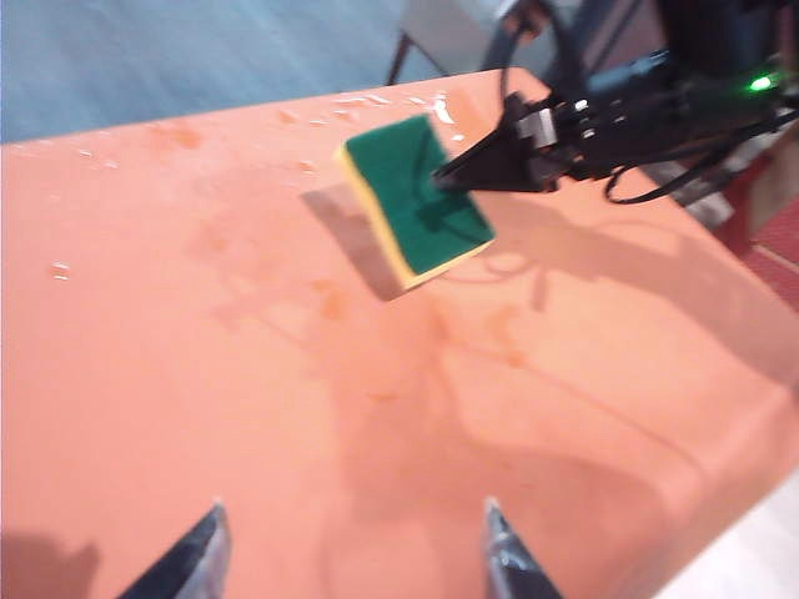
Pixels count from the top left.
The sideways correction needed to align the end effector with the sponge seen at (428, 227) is 19 mm right.
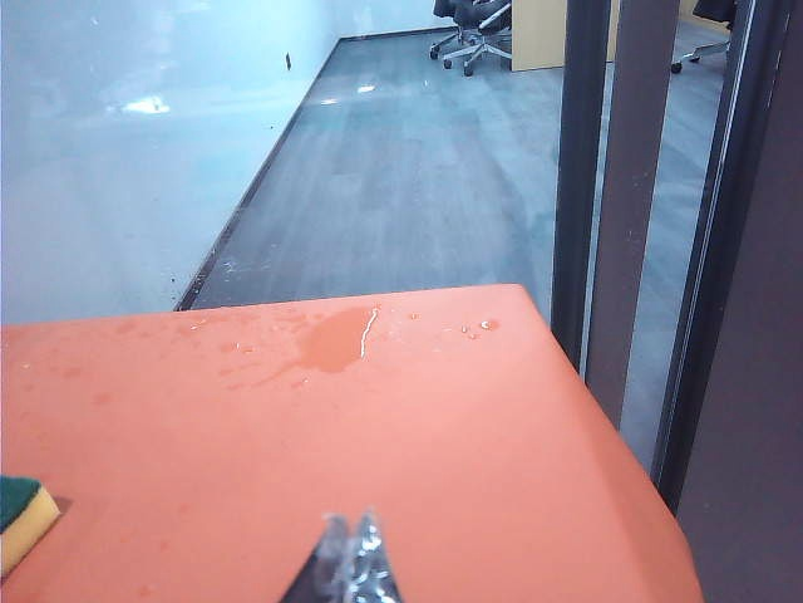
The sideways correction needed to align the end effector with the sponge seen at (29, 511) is 197 mm left.
